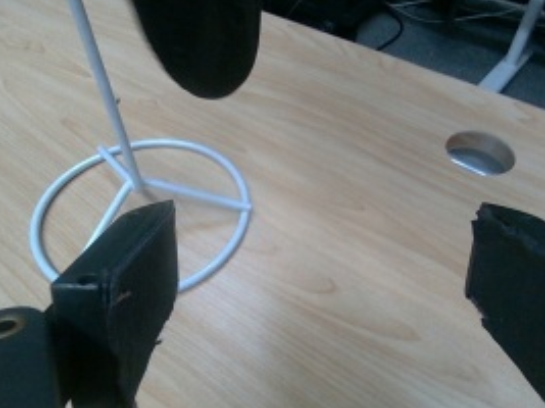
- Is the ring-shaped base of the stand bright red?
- No, it is white.
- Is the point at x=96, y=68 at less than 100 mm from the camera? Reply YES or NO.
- NO.
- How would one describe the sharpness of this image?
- Somewhat soft and grainy.
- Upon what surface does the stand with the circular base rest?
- A wood-grain tabletop.
